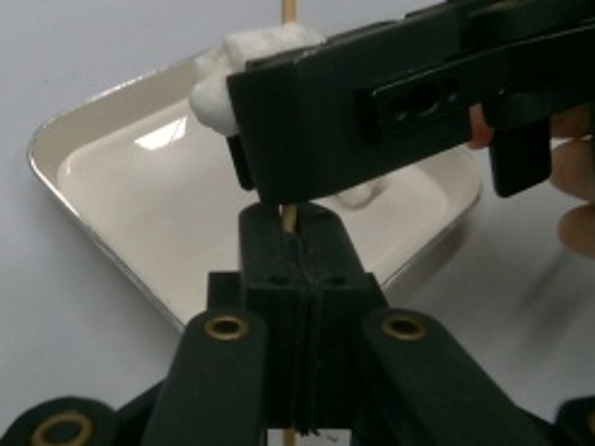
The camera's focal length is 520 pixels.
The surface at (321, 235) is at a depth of 10 cm.
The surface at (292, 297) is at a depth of 8 cm.
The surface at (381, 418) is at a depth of 7 cm.
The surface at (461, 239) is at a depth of 23 cm.
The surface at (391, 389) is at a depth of 6 cm.
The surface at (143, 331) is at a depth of 18 cm.
